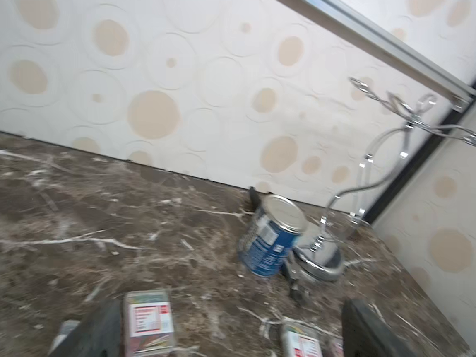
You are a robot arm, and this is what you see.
width (the tin can located at (277, 226)) - 3.0 inches
length of the tin can located at (277, 226) - 5.1 inches
